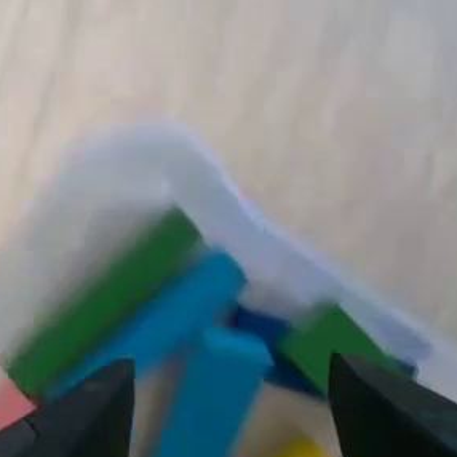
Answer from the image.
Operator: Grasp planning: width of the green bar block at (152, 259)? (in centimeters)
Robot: 1.5 centimeters
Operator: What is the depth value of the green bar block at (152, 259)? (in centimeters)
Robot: 15.7 centimeters
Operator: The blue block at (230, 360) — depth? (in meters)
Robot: 0.159 meters
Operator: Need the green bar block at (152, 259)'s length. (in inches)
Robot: 2.8 inches
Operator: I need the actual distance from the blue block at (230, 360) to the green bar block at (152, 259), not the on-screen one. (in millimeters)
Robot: 39 millimeters
